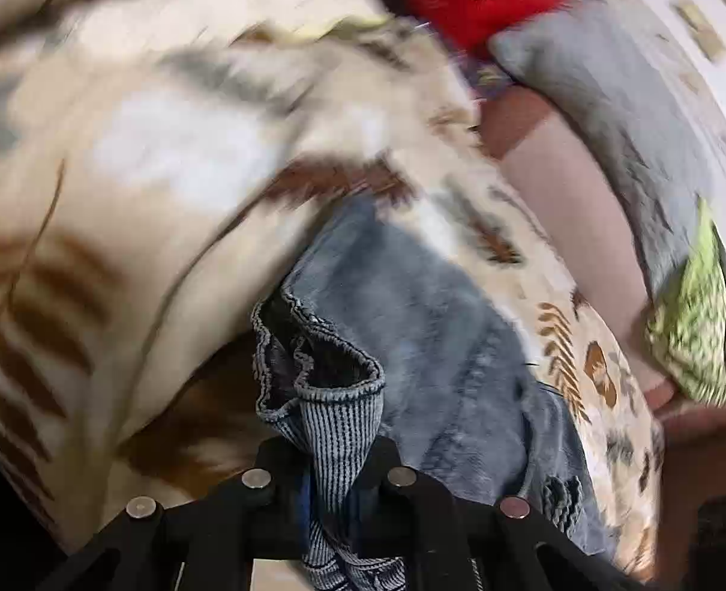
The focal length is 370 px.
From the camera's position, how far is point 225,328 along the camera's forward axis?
13.8cm

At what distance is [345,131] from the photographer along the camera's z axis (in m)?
0.226

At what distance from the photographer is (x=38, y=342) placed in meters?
0.091

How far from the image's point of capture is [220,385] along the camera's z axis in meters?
0.131

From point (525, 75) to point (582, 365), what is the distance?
501mm

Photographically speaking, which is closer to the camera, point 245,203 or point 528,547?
point 528,547

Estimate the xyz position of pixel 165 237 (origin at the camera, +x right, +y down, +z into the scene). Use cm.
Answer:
(-8.2, -2.5, 13.8)

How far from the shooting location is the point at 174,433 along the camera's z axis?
11.2 centimetres

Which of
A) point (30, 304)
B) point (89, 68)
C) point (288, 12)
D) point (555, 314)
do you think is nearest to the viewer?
point (30, 304)

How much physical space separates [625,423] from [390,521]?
625 millimetres

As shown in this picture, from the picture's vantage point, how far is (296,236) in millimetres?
172

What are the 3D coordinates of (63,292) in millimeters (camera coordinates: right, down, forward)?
(-109, -3, 103)

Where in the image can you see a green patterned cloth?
(708, 331)

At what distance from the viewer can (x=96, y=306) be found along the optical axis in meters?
0.110

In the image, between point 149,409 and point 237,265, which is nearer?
point 149,409

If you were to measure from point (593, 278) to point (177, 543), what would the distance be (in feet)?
2.458

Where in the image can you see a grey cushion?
(612,97)

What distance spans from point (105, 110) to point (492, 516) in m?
0.231

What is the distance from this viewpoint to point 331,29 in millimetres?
348
